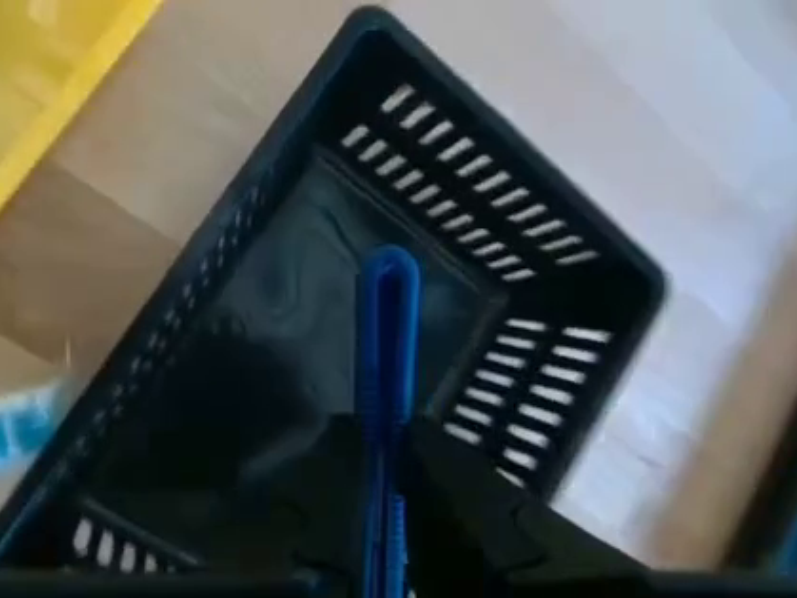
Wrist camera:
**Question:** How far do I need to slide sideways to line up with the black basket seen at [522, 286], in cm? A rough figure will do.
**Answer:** 5 to the right

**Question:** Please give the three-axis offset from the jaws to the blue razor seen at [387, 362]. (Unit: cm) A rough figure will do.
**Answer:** 0 to the left, then 2 up, then 1 back

